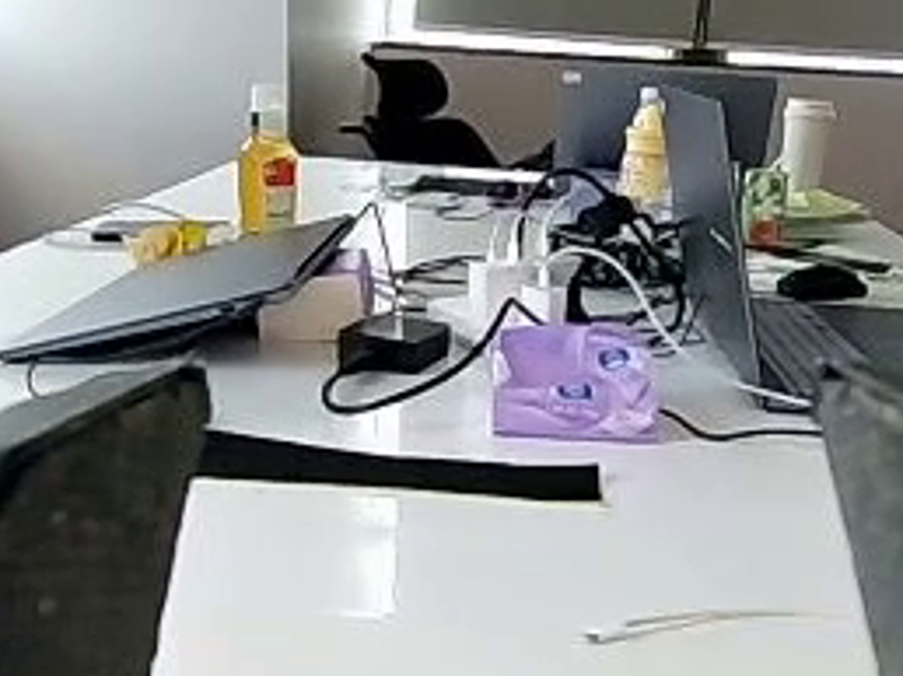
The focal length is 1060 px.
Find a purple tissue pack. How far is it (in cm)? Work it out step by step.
Location: (565, 383)
Edges: (495, 383), (656, 383)
Apparent size = 656 − 495 = 161 px
Physical size ≈ 11.3 cm
Depth = focal length × physical size ÷ apparent size = 1060 × 11.3 ÷ 161 = 74.4 cm
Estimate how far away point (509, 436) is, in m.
0.737
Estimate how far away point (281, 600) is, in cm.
51.8
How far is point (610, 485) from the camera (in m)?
0.674
